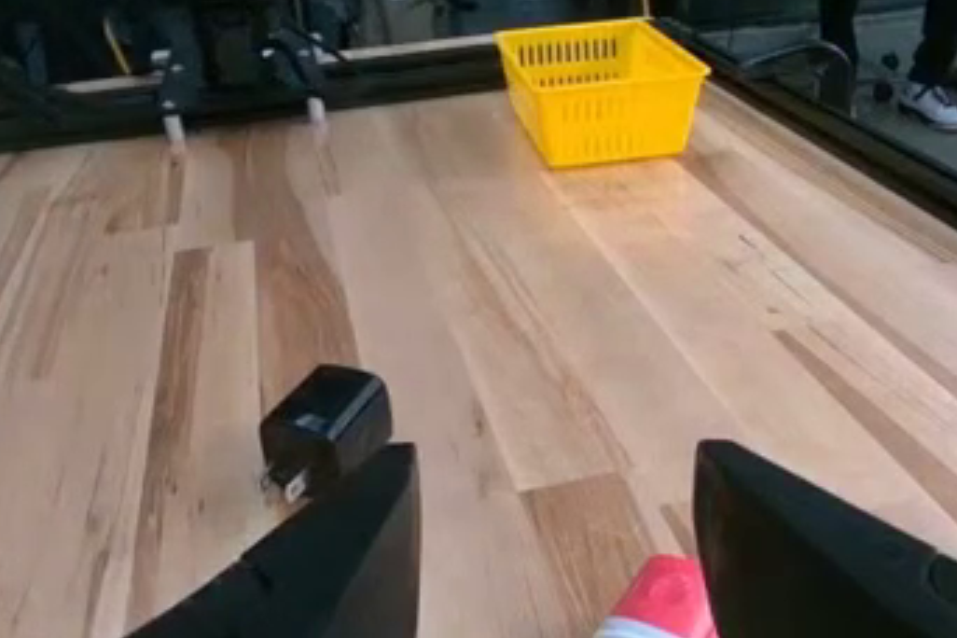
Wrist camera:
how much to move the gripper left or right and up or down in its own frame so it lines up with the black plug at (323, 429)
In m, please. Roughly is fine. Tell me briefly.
Move 0.07 m left and 0.09 m down.
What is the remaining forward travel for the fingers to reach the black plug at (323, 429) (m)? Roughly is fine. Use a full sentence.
Projected onto the approach axis, the distance from the fingertips to the black plug at (323, 429) comes to 0.18 m.
